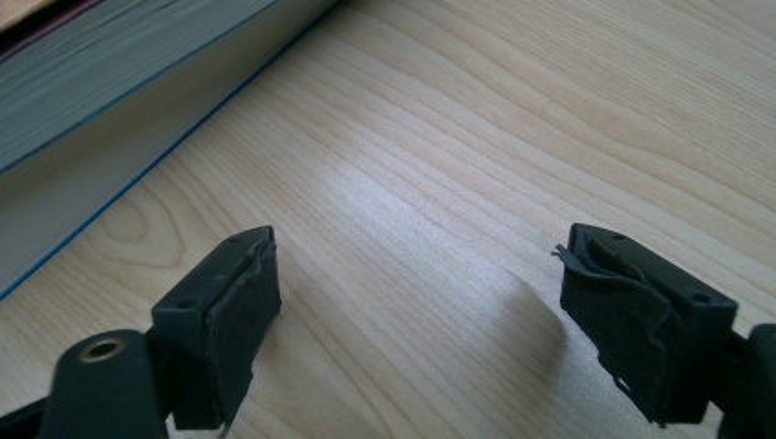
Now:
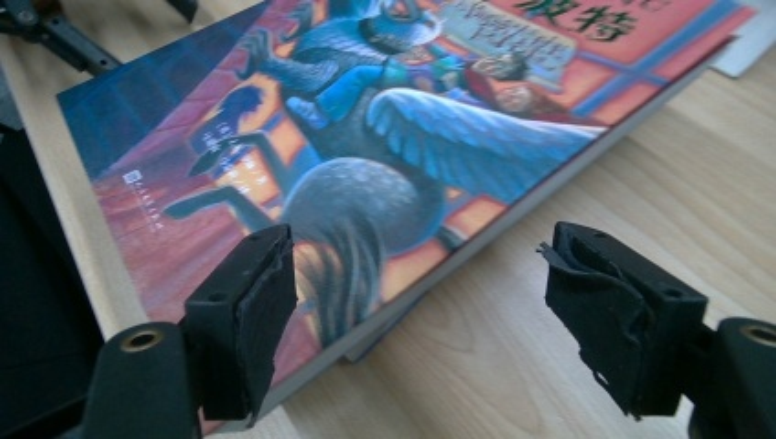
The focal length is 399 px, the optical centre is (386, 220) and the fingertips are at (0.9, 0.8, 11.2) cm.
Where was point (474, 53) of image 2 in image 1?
out of view
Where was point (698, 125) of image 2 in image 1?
out of view
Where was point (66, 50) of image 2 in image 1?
out of view
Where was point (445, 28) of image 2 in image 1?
out of view
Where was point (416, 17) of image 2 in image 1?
out of view
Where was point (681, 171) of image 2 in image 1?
[474, 15]
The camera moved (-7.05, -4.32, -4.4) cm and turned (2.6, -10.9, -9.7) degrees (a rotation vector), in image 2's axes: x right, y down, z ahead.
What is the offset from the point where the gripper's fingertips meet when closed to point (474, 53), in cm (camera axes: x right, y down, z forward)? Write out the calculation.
In image 1: out of view, so can't triangulate
Depth by eye ≈ 17.3 cm
Right of the camera = (x - centre x) · depth / focal length = (474 - 386) · 17.3 / 399 = 3.8 cm
Down from the camera = (y - centre y) · depth / focal length = (53 - 220) · 17.3 / 399 = -7.2 cm
Offset = (right, down, depth) - fingertips = (3.8, -7.2, 17.3) - (0.9, 0.8, 11.2) = (2.9, -8.0, 6.1) cm
Is that point where the fingertips would close? no
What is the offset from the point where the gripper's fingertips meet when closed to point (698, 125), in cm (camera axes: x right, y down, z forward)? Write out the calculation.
In image 1: out of view, so can't triangulate
Depth by eye ≈ 21.6 cm
Right of the camera ≈ 17.1 cm
Down from the camera ≈ -5.2 cm
Offset = (right, down, depth) - fingertips = (17.1, -5.2, 21.6) - (0.9, 0.8, 11.2) = (16.2, -6.0, 10.4) cm
Is that point where the fingertips would close? no
